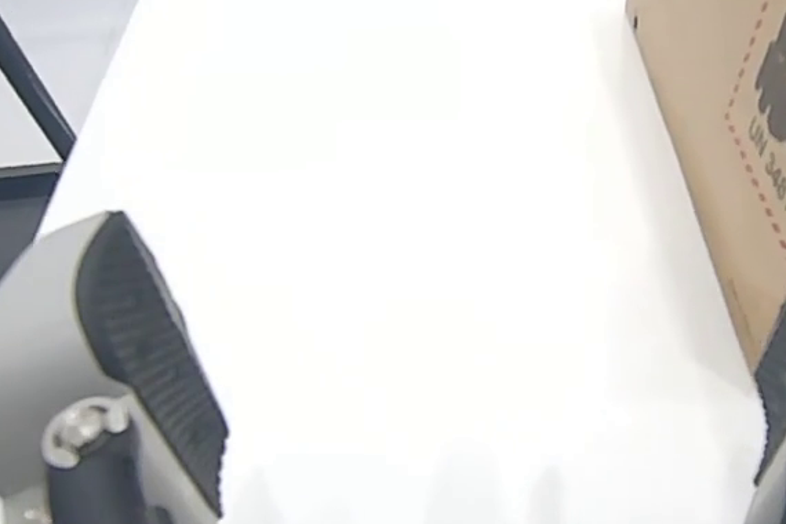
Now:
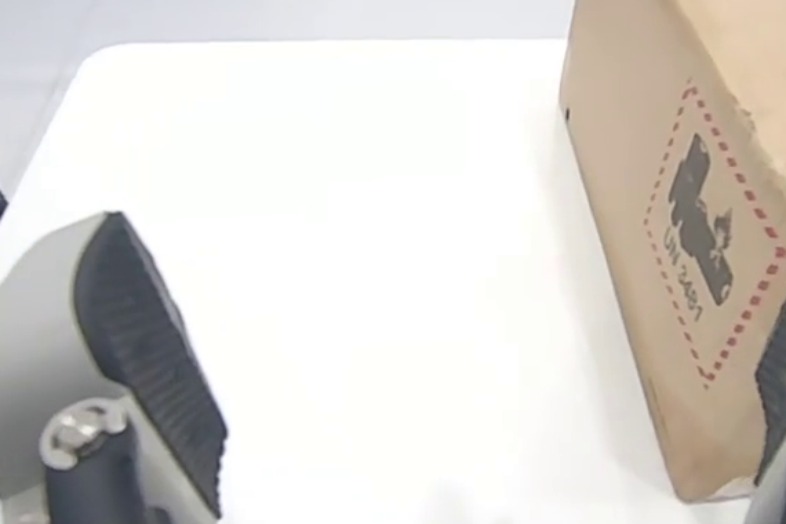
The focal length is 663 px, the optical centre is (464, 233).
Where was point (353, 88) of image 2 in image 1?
[412, 5]
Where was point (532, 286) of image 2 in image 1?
[604, 193]
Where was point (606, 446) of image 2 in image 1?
[685, 348]
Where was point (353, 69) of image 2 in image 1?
out of view
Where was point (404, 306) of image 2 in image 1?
[473, 215]
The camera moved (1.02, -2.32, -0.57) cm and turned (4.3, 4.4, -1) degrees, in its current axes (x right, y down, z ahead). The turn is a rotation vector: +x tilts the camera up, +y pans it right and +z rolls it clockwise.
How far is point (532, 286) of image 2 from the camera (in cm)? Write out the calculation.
Same point in image 1: (604, 193)
Lens distortion: small
With the camera's turn undone = (604, 193) rotated by (-4.3, -4.4, 1) degrees = (552, 245)
Shift in y = 245 - 286 = -41 px
Pixels from centre = 245 - 233 = 12 px
Depth = (focal length · move down - pixels from centre · move ahead) / shift = (663 · (-2.32) - 12 · (-0.57)) / (-41) = (-1538.16 - (-6.84)) / (-41) = -1531.32 / (-41) = 37.3 cm
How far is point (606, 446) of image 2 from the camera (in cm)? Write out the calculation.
Same point in image 1: (685, 348)
Lens distortion: small
With the camera's turn undone = (685, 348) rotated by (-4.3, -4.4, 1) degrees = (630, 400)
Shift in y = 400 - 446 = -46 px
Pixels from centre = 400 - 233 = 167 px
Depth = (focal length · move down - pixels from centre · move ahead) / shift = (663 · (-2.32) - 167 · (-0.57)) / (-46) = (-1538.16 - (-95.19)) / (-46) = -1442.97 / (-46) = 31.4 cm
